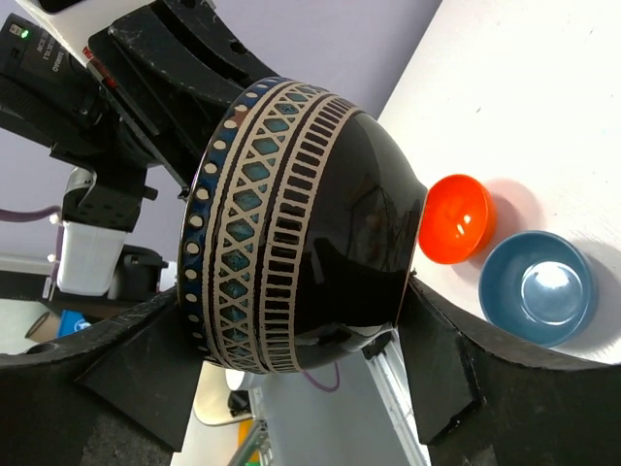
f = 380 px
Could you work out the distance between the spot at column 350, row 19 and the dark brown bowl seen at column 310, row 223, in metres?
0.675 metres
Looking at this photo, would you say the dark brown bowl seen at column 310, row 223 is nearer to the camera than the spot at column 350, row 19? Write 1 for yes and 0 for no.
1
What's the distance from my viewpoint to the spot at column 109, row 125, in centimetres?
26.1 centimetres
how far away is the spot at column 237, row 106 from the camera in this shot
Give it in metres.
0.112 metres
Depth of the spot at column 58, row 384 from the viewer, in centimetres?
6.1 centimetres
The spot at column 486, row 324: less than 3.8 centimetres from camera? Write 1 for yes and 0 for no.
0
